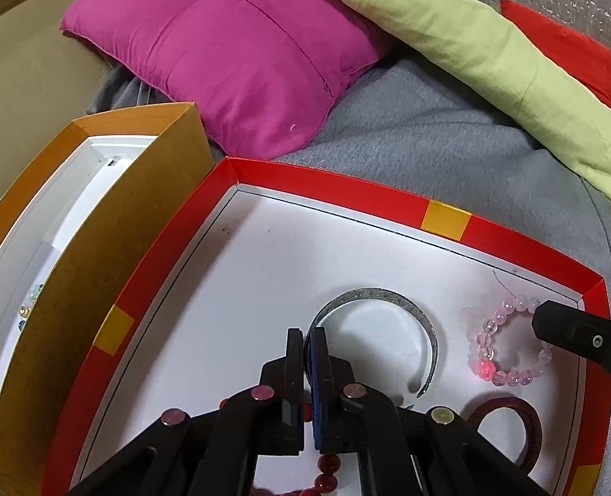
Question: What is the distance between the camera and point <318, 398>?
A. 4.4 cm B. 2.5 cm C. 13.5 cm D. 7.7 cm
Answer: D. 7.7 cm

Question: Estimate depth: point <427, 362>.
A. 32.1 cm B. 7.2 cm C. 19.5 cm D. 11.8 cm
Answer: D. 11.8 cm

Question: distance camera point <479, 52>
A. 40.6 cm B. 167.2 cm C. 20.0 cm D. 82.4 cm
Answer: C. 20.0 cm

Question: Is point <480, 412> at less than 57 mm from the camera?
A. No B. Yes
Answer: A. No

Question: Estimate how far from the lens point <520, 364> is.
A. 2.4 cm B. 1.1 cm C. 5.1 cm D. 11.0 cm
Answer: D. 11.0 cm

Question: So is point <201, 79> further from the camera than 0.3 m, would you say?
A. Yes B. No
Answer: B. No

